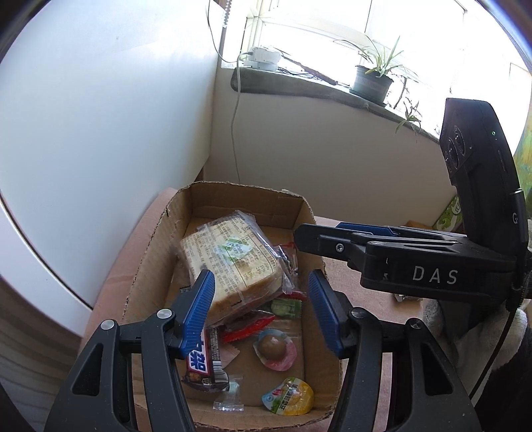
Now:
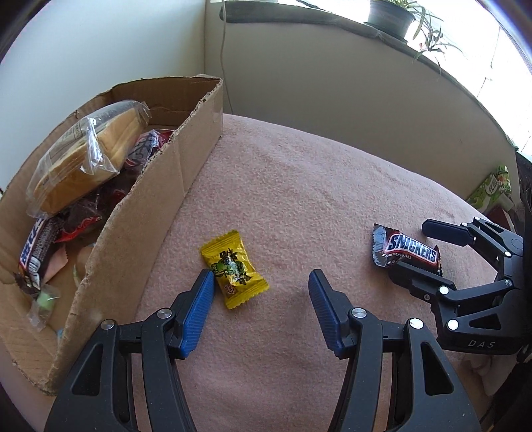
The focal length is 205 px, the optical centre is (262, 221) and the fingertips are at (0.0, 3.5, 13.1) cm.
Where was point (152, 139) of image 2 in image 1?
[281, 252]
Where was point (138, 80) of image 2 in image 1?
[223, 183]
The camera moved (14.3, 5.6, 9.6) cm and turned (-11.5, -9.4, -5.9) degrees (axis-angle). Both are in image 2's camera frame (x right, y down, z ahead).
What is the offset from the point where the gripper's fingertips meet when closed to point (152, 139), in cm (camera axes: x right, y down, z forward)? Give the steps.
In image 1: (281, 252)
Lens distortion: too large to triangulate
Depth by eye ≈ 12.9 cm
Right of the camera ≈ -8.3 cm
Down from the camera ≈ -6.1 cm
From the fingertips = (right, down, depth) - fingertips = (-8.3, -6.1, 12.9) - (0.0, 3.5, 13.1) = (-8.3, -9.6, -0.2) cm
Between the fingers? no
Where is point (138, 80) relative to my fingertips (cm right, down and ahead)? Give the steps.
In image 1: (223, 183)
Lens distortion: too large to triangulate
Depth by eye ≈ 16.1 cm
Right of the camera ≈ -14.2 cm
Down from the camera ≈ -16.2 cm
From the fingertips = (right, down, depth) - fingertips = (-14.2, -16.2, 16.1) - (0.0, 3.5, 13.1) = (-14.2, -19.7, 3.0) cm
Between the fingers? no
